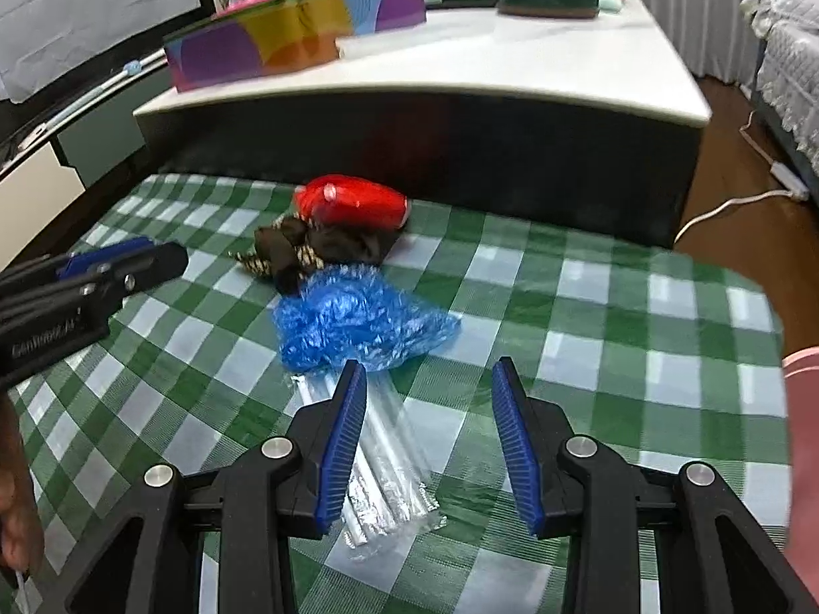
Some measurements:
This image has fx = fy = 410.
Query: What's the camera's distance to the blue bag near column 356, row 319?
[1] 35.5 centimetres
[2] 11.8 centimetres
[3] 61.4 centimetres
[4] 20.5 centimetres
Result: [4]
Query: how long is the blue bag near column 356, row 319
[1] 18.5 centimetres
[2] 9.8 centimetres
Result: [2]
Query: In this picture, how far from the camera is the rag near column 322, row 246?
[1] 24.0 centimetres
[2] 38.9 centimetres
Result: [1]
